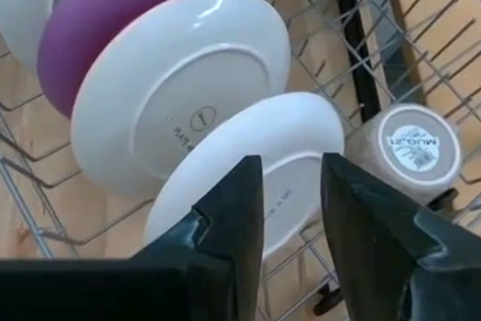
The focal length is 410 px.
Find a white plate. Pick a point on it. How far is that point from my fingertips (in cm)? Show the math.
Where the fingertips would meet: at (281, 177), depth ≈ 10.9 cm
White plate: at (194, 62), depth ≈ 30.6 cm
Ahead = object depth − fingertip depth = 30.6 − 10.9 = 19.7 cm
Right of the fingertips ≈ -4.5 cm
Down from the fingertips ≈ -5.2 cm
Distance = √(ahead² + right² + down²) = √(19.7² + (-4.5)² + (-5.2)²) = 20.9 cm
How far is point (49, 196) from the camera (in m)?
0.449
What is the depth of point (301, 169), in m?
0.323
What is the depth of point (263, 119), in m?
0.284
